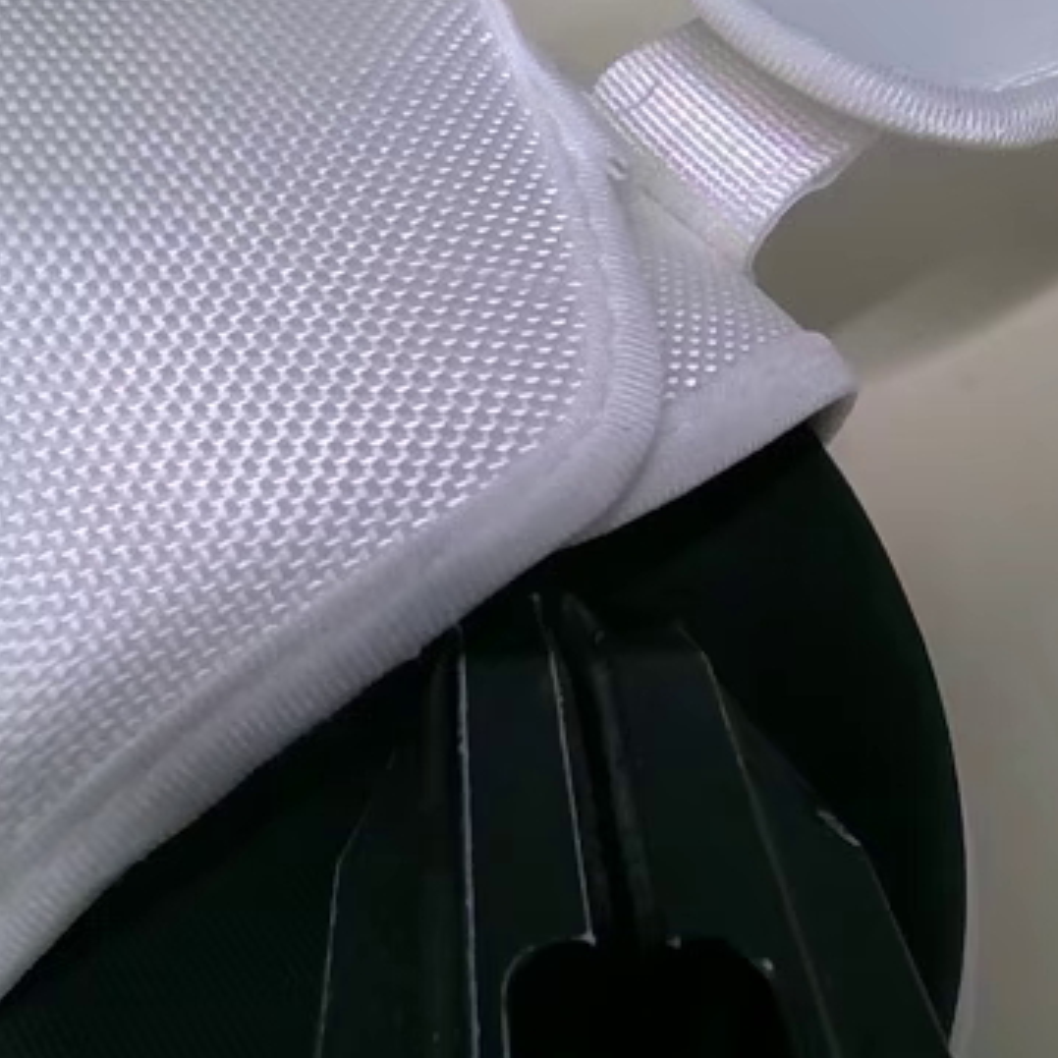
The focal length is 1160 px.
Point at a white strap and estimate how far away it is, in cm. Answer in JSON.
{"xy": [732, 145], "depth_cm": 11.1}
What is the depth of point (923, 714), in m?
0.098
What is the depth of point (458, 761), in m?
0.071
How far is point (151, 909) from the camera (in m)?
0.085
